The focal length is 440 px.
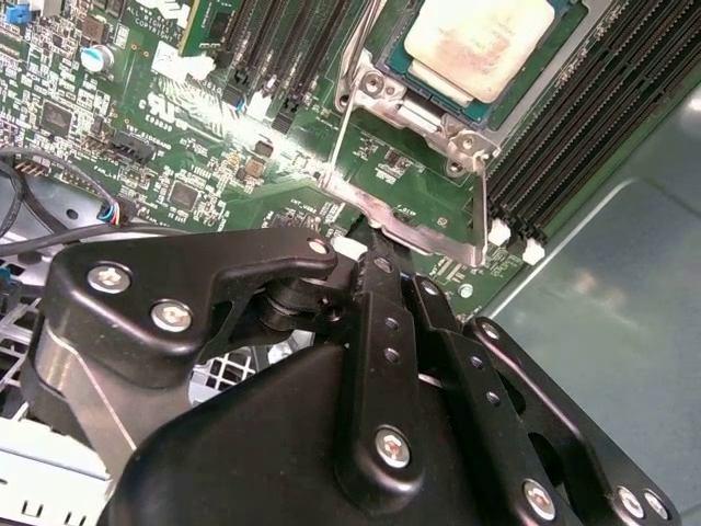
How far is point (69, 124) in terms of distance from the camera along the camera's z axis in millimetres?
182

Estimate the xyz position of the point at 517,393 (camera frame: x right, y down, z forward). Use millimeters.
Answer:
(41, 32, 105)

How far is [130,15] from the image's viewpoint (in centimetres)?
16.0

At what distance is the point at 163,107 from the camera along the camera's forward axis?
0.584 ft

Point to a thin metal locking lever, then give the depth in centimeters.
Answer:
(345, 99), 17.7 centimeters

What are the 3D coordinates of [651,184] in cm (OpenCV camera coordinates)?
(12.3, -3.1, 17.5)

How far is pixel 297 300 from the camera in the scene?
0.11m

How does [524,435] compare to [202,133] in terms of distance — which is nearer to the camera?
[524,435]

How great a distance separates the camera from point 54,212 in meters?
0.22

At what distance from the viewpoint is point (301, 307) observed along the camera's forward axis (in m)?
0.11

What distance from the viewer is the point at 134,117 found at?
0.18m

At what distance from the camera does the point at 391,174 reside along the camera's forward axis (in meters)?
0.19

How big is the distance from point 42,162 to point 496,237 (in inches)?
8.04

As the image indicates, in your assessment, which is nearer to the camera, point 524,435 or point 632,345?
point 524,435

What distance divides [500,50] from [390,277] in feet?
0.32

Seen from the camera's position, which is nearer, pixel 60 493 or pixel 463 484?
pixel 463 484

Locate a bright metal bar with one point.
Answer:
(404,228)

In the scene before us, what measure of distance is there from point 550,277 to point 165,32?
19.4 cm

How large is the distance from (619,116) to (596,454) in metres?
0.15

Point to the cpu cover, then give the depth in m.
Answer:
(422, 110), 0.174 m
